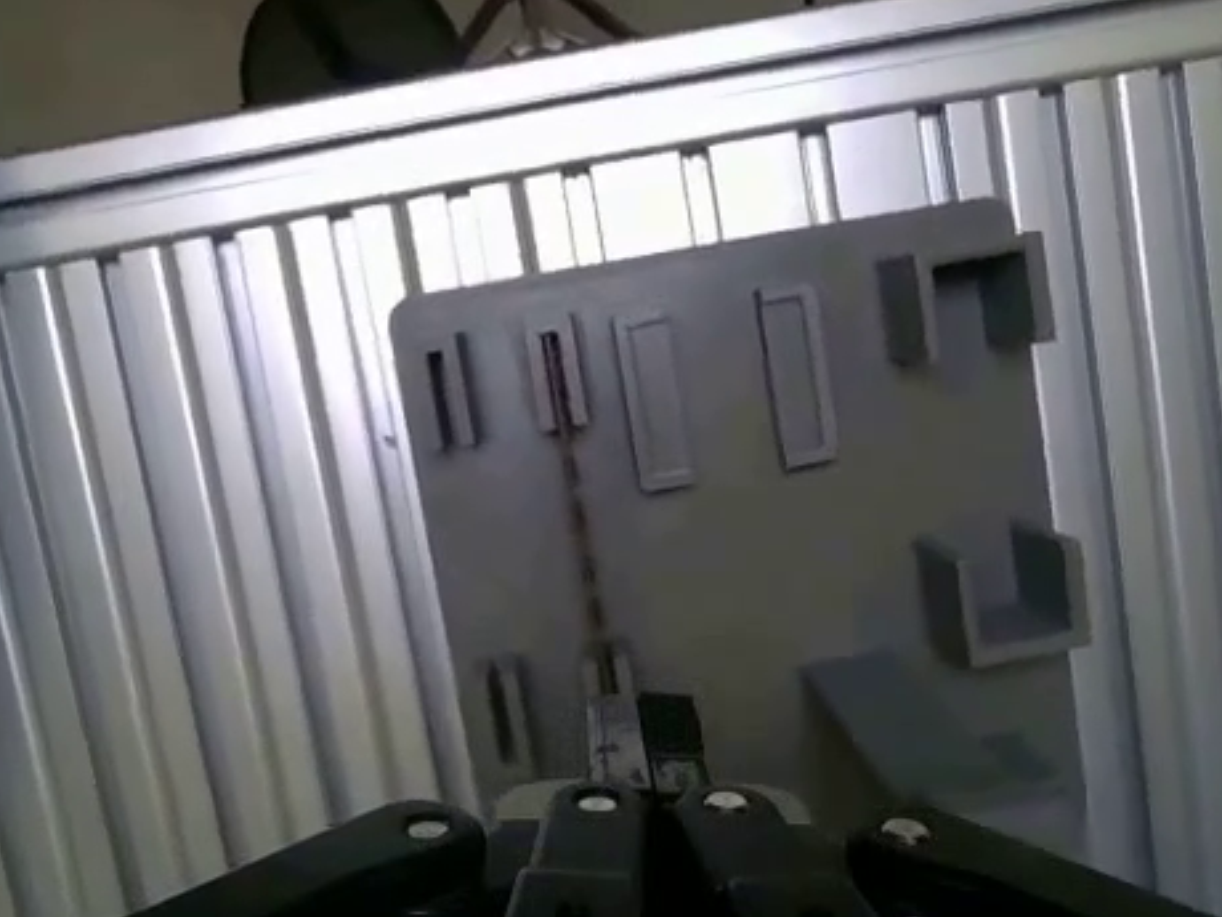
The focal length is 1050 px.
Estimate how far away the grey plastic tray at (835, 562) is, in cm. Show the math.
Real size: about 20.4 cm
Edges: (445, 615), (1048, 519)
Size in pixels = sqrt((1048 - 445)^2 + (615 - 519)^2) = 611 px
Distance from the camera = focal length * real size / size in pixels = 1050 * 20.4 / 611 = 35.1 cm
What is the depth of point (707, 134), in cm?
34.4
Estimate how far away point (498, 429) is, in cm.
34.5
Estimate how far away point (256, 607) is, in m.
0.362
